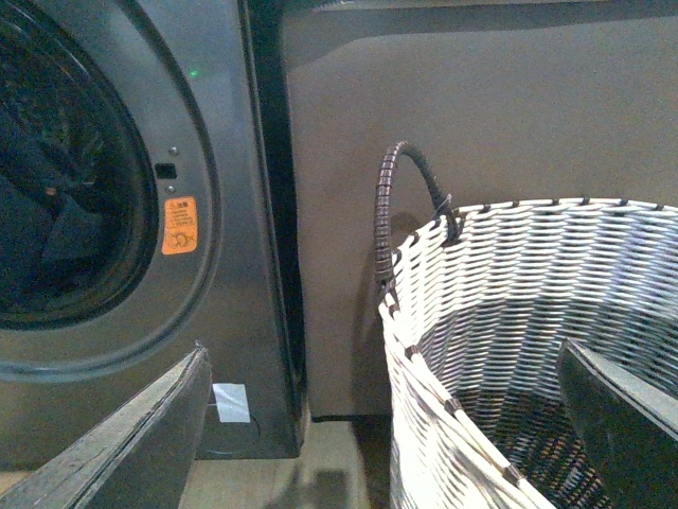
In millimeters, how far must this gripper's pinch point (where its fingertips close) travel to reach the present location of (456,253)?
323

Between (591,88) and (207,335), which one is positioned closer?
(591,88)

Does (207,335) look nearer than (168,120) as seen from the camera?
No

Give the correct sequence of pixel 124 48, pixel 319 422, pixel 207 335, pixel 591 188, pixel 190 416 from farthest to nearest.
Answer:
1. pixel 319 422
2. pixel 207 335
3. pixel 591 188
4. pixel 124 48
5. pixel 190 416

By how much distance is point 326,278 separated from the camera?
19.03 inches

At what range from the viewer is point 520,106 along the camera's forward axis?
382mm

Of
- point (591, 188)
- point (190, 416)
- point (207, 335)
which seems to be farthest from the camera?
point (207, 335)

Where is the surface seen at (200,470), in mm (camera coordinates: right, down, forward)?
(-211, 321, 638)

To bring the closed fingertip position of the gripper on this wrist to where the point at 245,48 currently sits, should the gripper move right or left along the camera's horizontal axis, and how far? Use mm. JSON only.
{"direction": "left", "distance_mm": 85}

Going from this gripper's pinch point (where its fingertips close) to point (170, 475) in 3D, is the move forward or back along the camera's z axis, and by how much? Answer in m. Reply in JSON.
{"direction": "back", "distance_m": 0.021}

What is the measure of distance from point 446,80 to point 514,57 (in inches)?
2.34

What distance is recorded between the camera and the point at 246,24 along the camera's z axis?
0.341 meters

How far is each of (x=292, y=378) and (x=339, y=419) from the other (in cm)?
18.9

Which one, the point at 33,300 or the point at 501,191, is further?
the point at 33,300

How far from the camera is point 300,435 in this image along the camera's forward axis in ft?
2.049

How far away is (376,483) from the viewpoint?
61.0cm

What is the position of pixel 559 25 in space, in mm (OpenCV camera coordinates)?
(185, -196, 350)

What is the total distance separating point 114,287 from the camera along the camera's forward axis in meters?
0.477

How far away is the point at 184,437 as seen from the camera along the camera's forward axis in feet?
0.276

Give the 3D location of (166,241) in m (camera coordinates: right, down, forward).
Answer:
(-0.179, -0.019, 0.436)

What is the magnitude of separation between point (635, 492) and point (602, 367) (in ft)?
0.074

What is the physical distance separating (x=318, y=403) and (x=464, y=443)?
1.444ft

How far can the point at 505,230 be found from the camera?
419 millimetres

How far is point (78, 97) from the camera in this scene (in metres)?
0.374

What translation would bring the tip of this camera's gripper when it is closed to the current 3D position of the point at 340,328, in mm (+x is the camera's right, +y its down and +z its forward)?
(-6, 62, 420)

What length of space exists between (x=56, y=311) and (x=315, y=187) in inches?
13.75

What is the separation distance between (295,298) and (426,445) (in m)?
0.307
